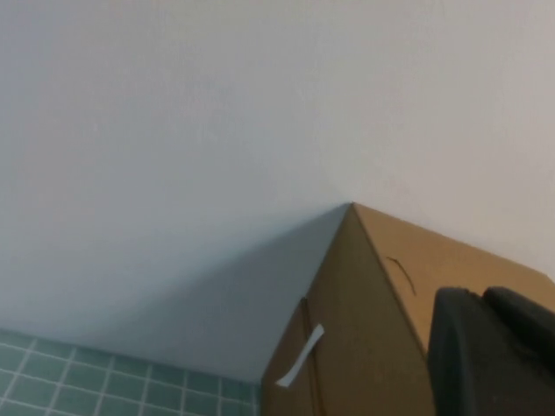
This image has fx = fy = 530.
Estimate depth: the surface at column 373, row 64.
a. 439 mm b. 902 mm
a
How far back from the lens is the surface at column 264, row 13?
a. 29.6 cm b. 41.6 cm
b
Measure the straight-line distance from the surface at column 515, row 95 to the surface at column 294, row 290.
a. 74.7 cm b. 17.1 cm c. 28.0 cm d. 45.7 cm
c
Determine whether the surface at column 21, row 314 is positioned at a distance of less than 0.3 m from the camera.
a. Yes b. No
b
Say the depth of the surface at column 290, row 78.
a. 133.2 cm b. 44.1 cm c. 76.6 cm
b
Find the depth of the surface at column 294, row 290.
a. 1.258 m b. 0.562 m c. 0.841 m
b
